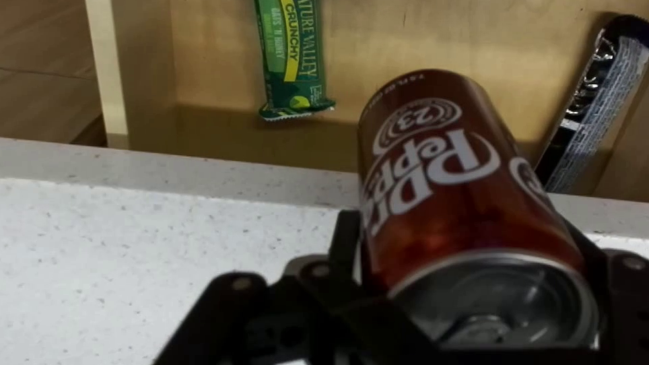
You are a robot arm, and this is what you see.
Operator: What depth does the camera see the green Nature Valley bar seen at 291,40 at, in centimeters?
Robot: Roughly 32.3 centimeters.
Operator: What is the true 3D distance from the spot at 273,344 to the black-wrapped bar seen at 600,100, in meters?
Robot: Roughly 0.319 meters.
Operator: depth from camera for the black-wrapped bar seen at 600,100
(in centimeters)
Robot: Roughly 33.6 centimeters.
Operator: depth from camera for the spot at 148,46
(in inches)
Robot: Roughly 12.2 inches.
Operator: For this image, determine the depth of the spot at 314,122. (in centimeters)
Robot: Roughly 38.0 centimeters.
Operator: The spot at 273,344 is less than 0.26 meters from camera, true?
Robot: Yes.
